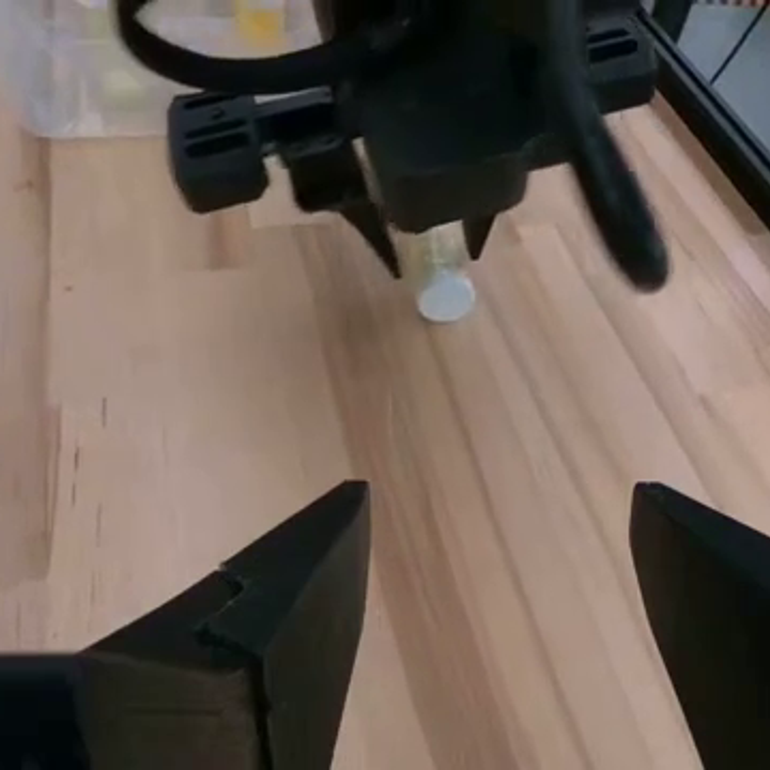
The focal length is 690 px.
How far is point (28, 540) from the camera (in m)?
0.25
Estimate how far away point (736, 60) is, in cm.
239.8
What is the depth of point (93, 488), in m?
0.26
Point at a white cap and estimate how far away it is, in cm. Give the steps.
Position in the image: (445, 298)
Endpoints: (418, 295), (473, 295)
Span in pixels = 473 - 418 = 55 px
Real span ≈ 2.8 cm
Depth = focal length * real span / span in pixels = 690 * 2.8 / 55 = 35.1 cm
